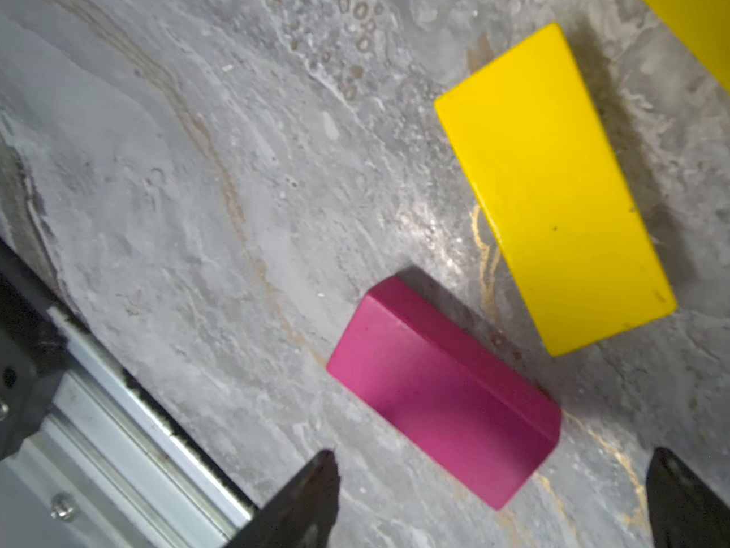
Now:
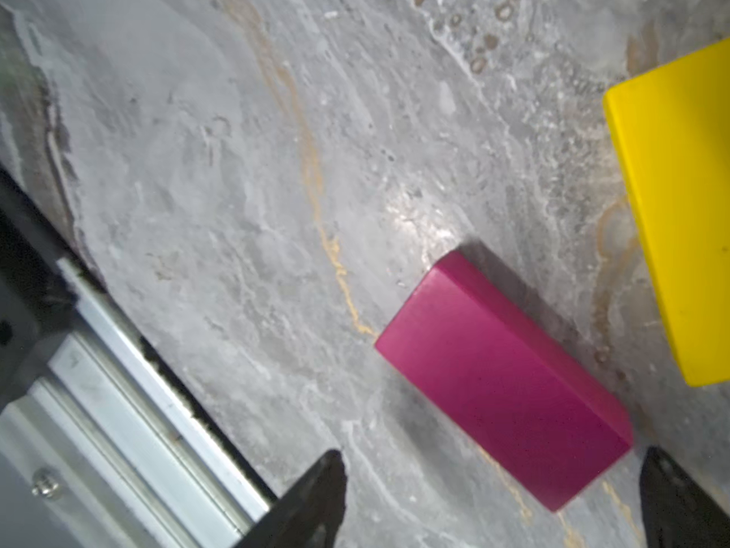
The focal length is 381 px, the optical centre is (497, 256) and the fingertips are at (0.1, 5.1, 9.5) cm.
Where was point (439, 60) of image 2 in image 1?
[318, 93]
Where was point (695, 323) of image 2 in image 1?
[545, 298]
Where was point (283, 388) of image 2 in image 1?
[240, 400]
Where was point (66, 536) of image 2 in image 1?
out of view
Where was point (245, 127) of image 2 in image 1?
[176, 174]
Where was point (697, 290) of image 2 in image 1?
[540, 267]
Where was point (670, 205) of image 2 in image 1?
[504, 195]
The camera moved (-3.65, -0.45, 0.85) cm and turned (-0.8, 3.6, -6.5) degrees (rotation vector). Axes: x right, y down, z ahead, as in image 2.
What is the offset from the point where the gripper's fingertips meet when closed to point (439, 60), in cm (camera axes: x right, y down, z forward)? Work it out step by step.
Same point in image 1: (318, 93)
Lens distortion: small
Corrected for the turn = (318, 93) rotated by (0.8, -3.6, 6.5) degrees = (308, 60)
Parallax in x = 308 - 439 = -131 px
Pixels from centre = 308 - 497 = -189 px
Depth = (focal length × move right - pixels from centre × move ahead) / parallax = (381 × (-3.65) - (-189) × 0.85) / (-131) = (-1390.65 - (-160.65)) / (-131) = -1230 / (-131) = 9.4 cm
Right of the camera ≈ -1.4 cm
Down from the camera ≈ -4.5 cm
Offset = (right, down, depth) - fingertips = (-1.4, -4.5, 9.4) - (0.1, 5.1, 9.5) = (-1.5, -9.6, -0.1) cm
Between the fingers? no
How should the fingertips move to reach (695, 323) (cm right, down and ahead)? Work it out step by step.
Same point in image 1: (545, 298)
Lens distortion: small
Corrected for the turn = (545, 298) rotated by (0.8, -3.6, 6.5) degrees = (516, 296)
Parallax in x = 516 - 695 = -179 px
Pixels from centre = 516 - 497 = 19 px
Depth = (focal length × move right - pixels from centre × move ahead) / parallax = (381 × (-3.65) - 19 × 0.85) / (-179) = (-1390.65 - 16.15) / (-179) = -1406.8 / (-179) = 7.9 cm
Right of the camera = (x - centre x) × depth / focal length = (695 - 497) × 7.9 / 381 = 4.1 cm
Down from the camera = (y - centre y) × depth / focal length = (323 - 256) × 7.9 / 381 = 1.4 cm
Offset = (right, down, depth) - fingertips = (4.1, 1.4, 7.9) - (0.1, 5.1, 9.5) = (4.0, -3.7, -1.6) cm
Between the fingers? no
